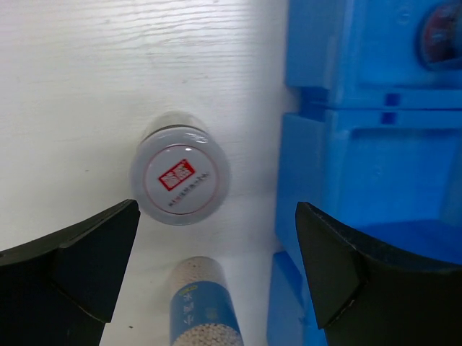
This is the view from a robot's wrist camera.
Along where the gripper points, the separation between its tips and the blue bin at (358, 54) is 6.4 cm.
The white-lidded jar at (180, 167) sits 3.5 cm from the gripper's fingertips.
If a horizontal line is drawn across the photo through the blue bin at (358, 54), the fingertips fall below it.
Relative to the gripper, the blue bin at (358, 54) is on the right.
